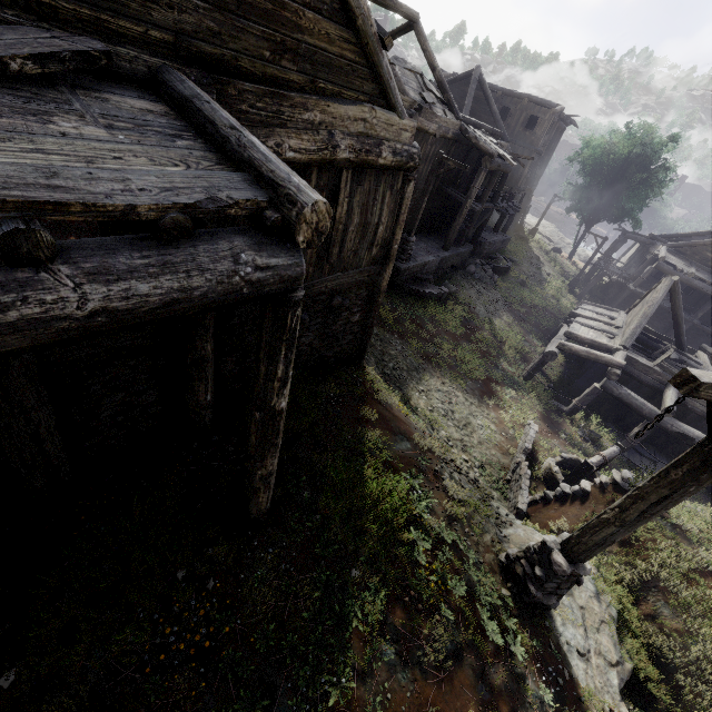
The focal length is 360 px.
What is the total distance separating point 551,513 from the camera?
9.84m

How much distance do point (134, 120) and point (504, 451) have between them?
1286 cm

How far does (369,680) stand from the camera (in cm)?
446

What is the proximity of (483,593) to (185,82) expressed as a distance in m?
7.49

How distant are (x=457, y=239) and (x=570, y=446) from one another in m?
13.5

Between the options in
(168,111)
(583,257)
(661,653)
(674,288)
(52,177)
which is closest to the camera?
(52,177)

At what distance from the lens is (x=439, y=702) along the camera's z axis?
14.9 feet

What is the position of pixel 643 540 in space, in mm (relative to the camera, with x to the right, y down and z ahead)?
(6093, 3901, 7543)

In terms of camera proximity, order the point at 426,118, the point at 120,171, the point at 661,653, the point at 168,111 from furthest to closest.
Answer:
the point at 426,118
the point at 661,653
the point at 168,111
the point at 120,171

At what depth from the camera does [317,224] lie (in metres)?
2.99

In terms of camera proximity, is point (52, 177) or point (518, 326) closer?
point (52, 177)

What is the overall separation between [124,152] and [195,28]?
2079mm

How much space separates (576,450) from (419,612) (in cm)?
1160

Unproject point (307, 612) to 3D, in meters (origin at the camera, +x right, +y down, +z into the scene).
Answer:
(-0.67, 3.53, 4.90)

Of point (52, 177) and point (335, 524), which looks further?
point (335, 524)

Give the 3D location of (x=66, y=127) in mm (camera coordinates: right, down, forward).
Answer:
(-1952, -1540, 2398)

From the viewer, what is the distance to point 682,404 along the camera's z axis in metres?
15.0

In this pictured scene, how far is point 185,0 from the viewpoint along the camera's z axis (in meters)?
3.31

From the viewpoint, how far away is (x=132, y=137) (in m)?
2.67

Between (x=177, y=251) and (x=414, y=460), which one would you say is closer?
(x=177, y=251)

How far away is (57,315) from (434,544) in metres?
6.23

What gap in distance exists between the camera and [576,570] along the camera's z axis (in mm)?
5309

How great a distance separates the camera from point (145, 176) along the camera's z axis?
7.70 feet
